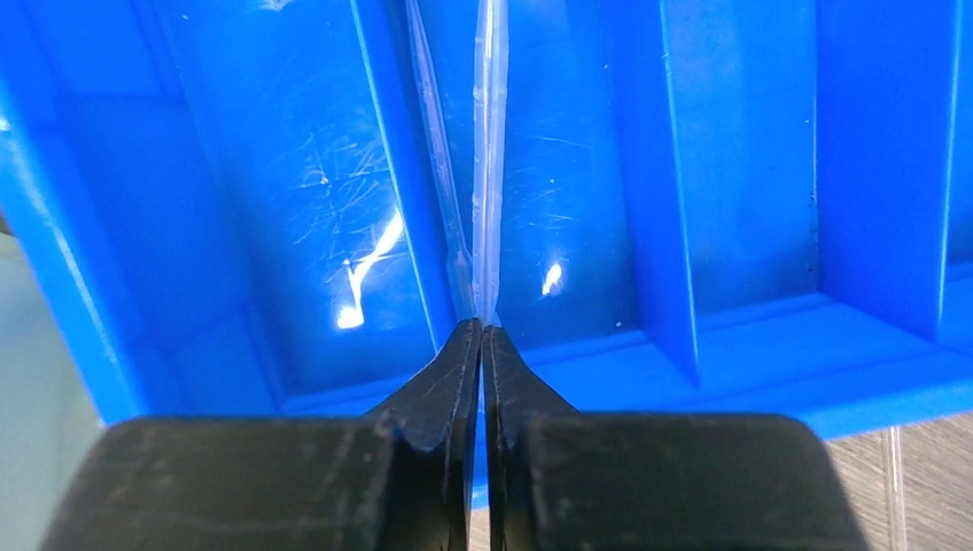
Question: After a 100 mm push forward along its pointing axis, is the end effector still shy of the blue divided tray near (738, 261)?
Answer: Nope.

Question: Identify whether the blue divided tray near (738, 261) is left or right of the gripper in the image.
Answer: right

